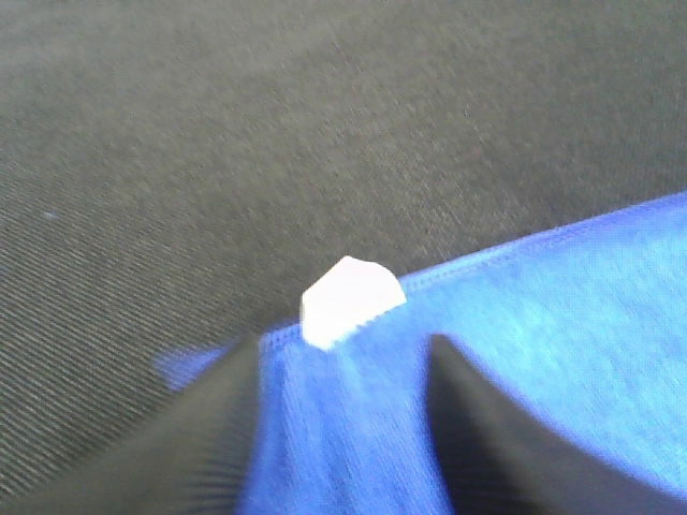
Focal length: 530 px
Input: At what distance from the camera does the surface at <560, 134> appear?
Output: The depth is 0.23 m.
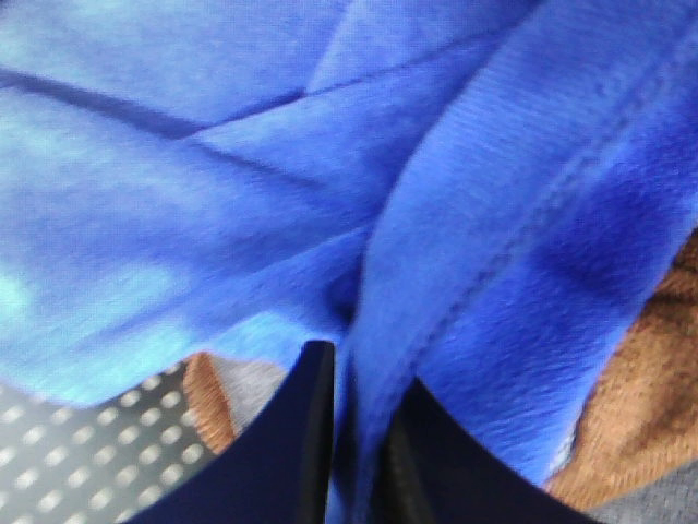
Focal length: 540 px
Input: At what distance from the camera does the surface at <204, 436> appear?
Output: The depth is 0.20 m.
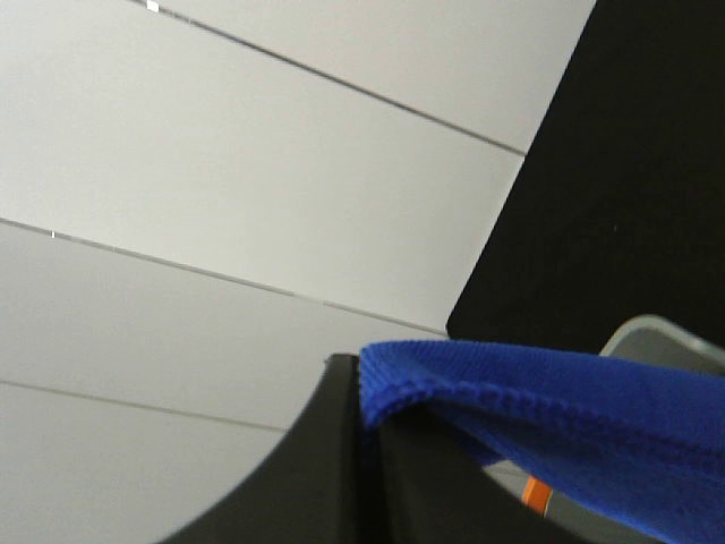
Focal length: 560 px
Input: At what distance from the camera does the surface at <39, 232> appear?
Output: The depth is 0.75 m.
